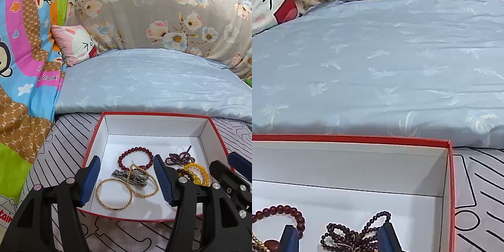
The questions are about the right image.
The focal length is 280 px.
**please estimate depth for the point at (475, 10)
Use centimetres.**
82.6 cm

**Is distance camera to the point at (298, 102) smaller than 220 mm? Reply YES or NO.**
NO

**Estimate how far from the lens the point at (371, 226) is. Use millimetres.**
240 mm

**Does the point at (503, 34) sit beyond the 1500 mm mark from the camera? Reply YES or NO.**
NO

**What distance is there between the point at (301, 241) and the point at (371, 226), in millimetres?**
64 mm

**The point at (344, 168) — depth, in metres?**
0.267 m

